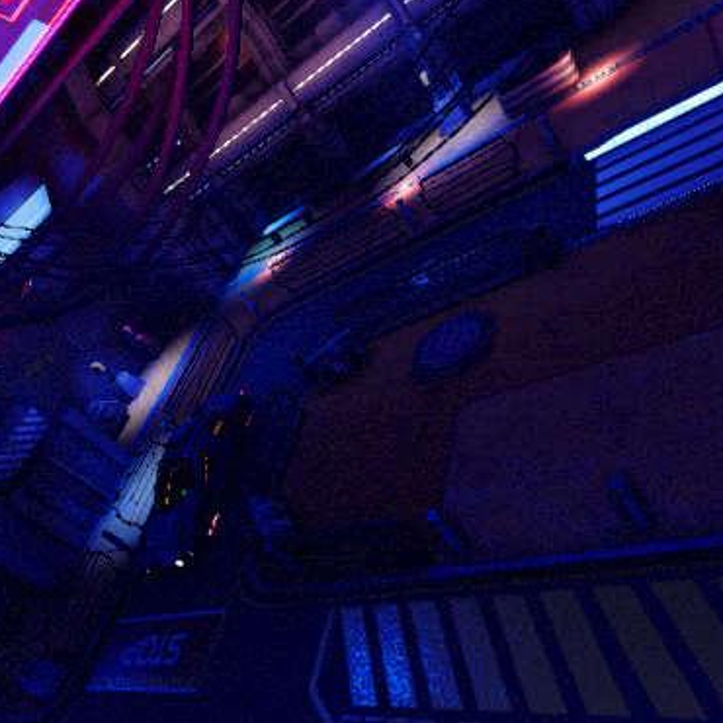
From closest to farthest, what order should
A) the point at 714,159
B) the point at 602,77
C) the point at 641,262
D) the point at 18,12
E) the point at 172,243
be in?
the point at 18,12 < the point at 641,262 < the point at 714,159 < the point at 602,77 < the point at 172,243

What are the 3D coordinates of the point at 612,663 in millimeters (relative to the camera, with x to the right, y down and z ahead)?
(3158, 3858, 7748)

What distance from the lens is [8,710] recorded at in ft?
47.4

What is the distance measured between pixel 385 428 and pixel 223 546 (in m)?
4.94

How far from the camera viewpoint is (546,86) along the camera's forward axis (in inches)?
826

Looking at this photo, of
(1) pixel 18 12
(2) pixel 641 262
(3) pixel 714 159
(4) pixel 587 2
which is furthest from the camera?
(4) pixel 587 2

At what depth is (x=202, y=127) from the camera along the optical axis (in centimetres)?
2805

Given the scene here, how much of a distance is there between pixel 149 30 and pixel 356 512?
8952 mm

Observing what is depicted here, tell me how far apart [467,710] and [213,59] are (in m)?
25.6

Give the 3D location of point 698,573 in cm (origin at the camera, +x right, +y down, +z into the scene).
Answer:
(425, 275, 806)

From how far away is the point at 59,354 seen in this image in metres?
24.6

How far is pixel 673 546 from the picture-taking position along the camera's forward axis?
8.31 metres

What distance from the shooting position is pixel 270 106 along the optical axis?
1014 inches

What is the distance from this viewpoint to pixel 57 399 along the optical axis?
936 inches

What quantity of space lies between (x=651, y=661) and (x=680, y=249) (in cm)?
787

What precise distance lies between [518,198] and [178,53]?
541 inches

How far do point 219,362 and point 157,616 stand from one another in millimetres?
10544

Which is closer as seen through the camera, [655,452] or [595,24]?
[655,452]

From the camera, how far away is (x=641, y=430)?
9970mm

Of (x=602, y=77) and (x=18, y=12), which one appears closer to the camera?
(x=18, y=12)

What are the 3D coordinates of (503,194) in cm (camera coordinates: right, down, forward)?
(380, -442, 1873)

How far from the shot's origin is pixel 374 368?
1595 centimetres

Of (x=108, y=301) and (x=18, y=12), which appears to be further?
(x=108, y=301)
